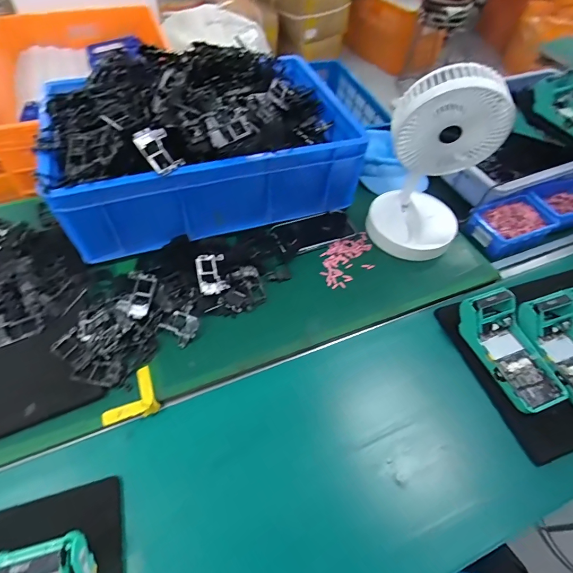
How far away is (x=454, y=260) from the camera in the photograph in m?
0.673

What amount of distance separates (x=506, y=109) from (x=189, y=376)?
561mm

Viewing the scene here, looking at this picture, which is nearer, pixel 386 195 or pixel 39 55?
pixel 386 195

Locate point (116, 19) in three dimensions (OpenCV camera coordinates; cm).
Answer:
(-55.5, -87.3, 120.3)

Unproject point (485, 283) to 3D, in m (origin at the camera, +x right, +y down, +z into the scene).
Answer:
(0.358, -0.006, 0.662)

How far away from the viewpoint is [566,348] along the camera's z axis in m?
0.572

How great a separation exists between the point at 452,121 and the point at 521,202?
1.067 feet

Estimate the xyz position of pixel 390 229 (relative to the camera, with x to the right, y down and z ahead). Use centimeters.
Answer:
(18.9, -10.4, 67.1)

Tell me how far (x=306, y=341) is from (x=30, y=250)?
0.484 metres

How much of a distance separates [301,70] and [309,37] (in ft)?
6.413

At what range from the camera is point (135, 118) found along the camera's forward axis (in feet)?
1.729

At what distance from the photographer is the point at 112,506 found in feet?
1.402

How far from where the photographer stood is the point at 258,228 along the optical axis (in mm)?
682

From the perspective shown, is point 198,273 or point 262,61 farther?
point 262,61

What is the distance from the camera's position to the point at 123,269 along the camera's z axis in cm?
62.2

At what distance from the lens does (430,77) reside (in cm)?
49.4

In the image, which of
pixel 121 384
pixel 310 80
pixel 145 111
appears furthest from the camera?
pixel 310 80

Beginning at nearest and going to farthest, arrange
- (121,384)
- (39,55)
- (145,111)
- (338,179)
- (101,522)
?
(101,522) → (121,384) → (145,111) → (338,179) → (39,55)

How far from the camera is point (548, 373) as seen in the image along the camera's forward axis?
1.746 ft

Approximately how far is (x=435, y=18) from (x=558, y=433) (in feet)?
7.185

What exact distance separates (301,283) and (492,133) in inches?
14.37

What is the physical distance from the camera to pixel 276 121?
59.4 cm

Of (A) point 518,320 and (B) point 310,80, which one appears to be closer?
(A) point 518,320
